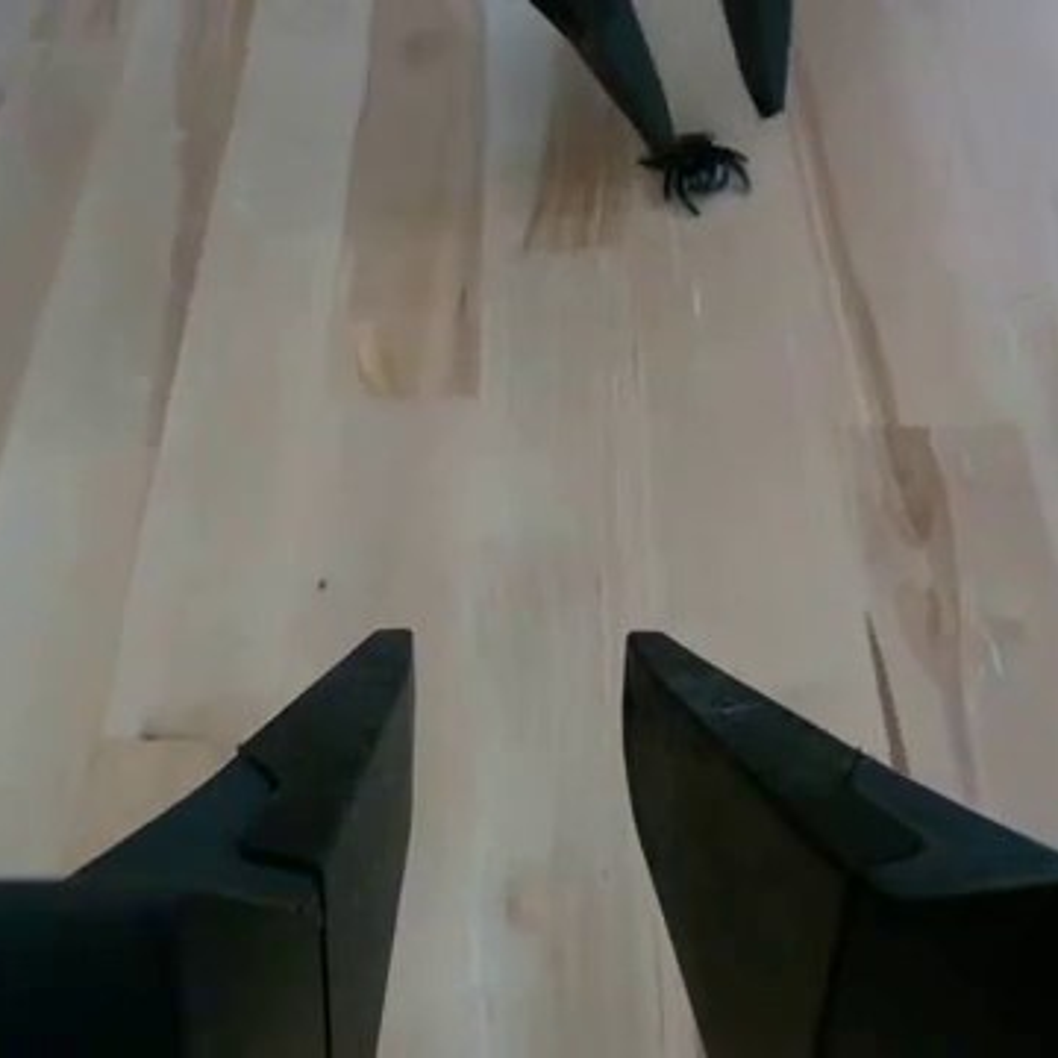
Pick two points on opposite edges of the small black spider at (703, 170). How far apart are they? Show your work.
Real size: about 2.5 cm
Edge pixels: (666, 193), (737, 151)
Apparent size = sqrt((737 - 666)^2 + (193 - 151)^2) = 82 px
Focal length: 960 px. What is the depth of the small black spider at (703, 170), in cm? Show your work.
Distance from the camera = focal length * real size / apparent size = 960 * 2.5 / 82 = 29.3 cm
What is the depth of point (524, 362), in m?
0.256
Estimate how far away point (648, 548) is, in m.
0.226
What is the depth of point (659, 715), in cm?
9.3
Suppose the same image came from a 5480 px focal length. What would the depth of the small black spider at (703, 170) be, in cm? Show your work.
Distance from the camera = focal length * real size / apparent size = 5480 * 2.5 / 82 = 167.1 cm
